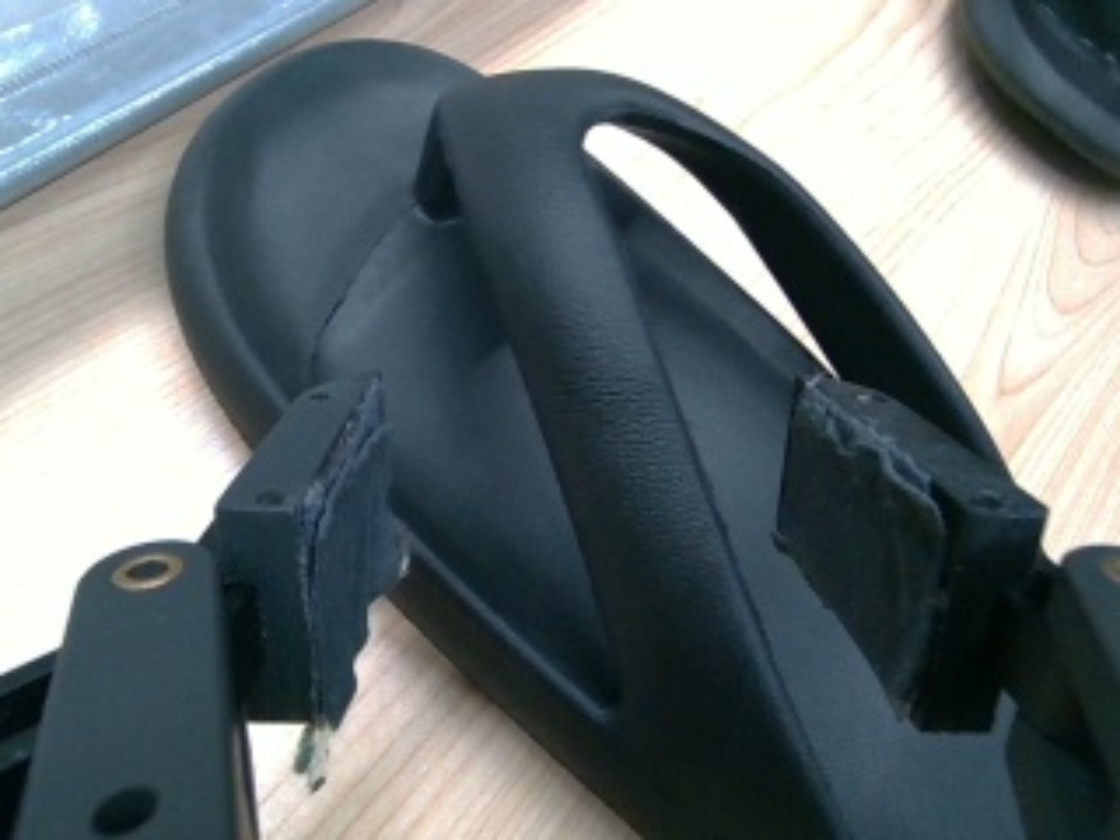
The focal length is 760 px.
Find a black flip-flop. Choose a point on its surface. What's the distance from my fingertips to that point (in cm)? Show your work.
Where the fingertips would meet: pixel (576, 470), depth ≈ 11.4 cm
Black flip-flop: pixel (411, 239), depth ≈ 18.1 cm
Forward = object depth − fingertip depth = 18.1 − 11.4 = 6.7 cm
Right of the fingertips ≈ -3.3 cm
Down from the fingertips ≈ -5.0 cm
Distance = √(forward² + right² + down²) = √(6.7² + (-3.3)² + (-5.0)²) = 9.0 cm
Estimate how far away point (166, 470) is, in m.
0.161
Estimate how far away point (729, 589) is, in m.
0.119
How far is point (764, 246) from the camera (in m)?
0.162
